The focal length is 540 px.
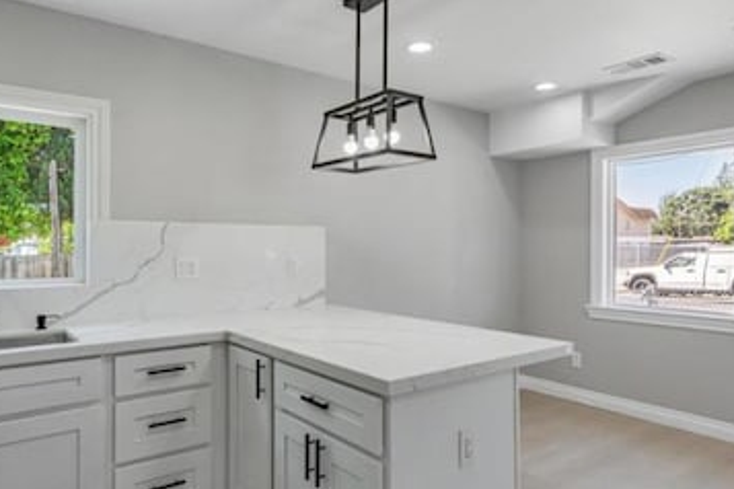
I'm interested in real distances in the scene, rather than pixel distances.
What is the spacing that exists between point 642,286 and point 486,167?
1.54 metres

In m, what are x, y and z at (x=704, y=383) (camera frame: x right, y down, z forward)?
(2.28, 0.94, 3.74)

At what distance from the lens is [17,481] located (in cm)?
195

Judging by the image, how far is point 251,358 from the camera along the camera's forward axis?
2271 millimetres

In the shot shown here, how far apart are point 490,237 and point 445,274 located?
63 cm

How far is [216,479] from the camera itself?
242cm

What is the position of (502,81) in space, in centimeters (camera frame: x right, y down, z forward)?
(94, -114, 377)

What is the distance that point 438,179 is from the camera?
14.1ft

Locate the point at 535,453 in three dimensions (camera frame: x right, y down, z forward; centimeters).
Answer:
(103, 129, 337)

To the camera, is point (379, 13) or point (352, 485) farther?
point (379, 13)

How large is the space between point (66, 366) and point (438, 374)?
145 centimetres

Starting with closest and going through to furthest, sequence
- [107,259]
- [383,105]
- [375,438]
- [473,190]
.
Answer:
1. [375,438]
2. [383,105]
3. [107,259]
4. [473,190]

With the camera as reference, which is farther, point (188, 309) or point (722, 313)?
point (722, 313)

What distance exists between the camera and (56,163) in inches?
106

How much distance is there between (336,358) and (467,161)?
305cm

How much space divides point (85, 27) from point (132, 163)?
708mm

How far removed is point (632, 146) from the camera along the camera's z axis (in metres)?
4.09

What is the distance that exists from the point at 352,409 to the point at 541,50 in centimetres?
247

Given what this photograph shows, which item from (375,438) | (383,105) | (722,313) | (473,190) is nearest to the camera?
(375,438)

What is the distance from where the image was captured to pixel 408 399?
63.7 inches

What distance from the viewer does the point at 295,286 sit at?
331cm

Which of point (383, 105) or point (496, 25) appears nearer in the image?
point (383, 105)

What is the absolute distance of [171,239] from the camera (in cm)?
286
